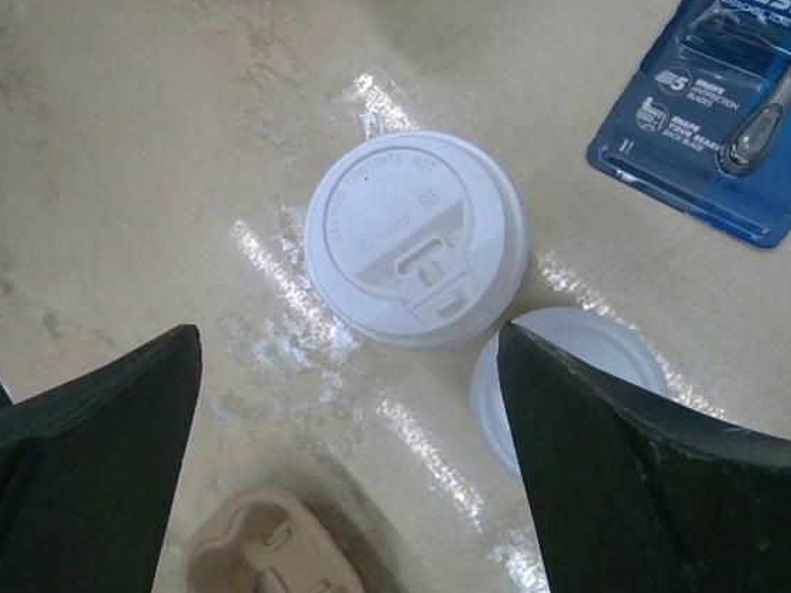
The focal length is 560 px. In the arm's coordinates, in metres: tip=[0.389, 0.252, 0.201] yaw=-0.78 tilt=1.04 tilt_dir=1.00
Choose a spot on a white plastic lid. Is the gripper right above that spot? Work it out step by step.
White plastic lid: at (418, 236)
Where the gripper would land: (404, 337)
Gap right in the picture ≈ 0.006 m
Gap up in the picture ≈ 0.038 m
Picture right, in the arm's axes = (cos(yaw), sin(yaw)) = (cos(-0.78), sin(-0.78)) = (0.711, -0.703)
Picture up, in the arm's axes = (-sin(yaw), cos(yaw)) = (0.703, 0.711)
Move = gap right × picture right + gap up × picture up = 0.006 × (0.711, -0.703) + 0.038 × (0.703, 0.711) = (0.031, 0.023) m
Goal = tip + move = (0.389, 0.252) + (0.031, 0.023) = (0.420, 0.275) m
Length of the move = √(0.031² + 0.023²) = 0.039 m
Lined up (within 0.02 m)? 0.039 ≥ 0.02, so no
